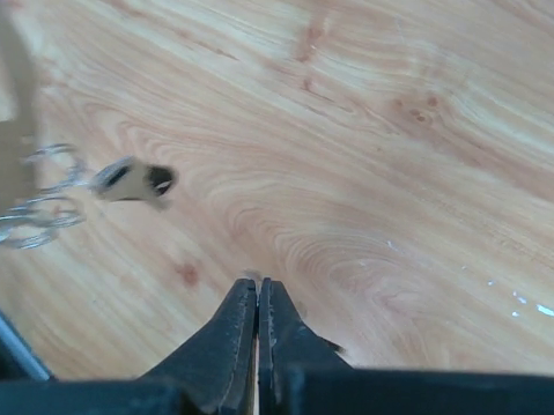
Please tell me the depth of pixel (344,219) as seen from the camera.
28.5 centimetres
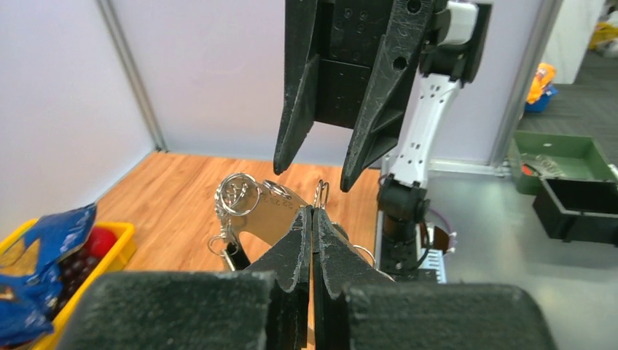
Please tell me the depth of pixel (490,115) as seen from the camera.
77.0 centimetres
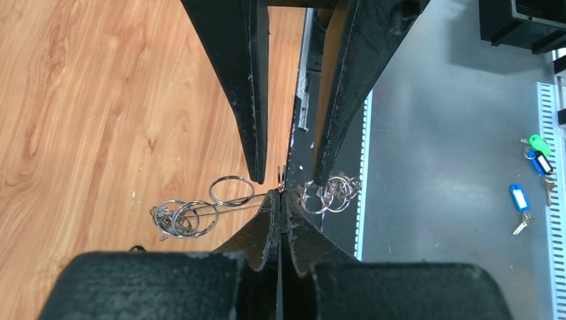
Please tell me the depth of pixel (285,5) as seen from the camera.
12.9 centimetres
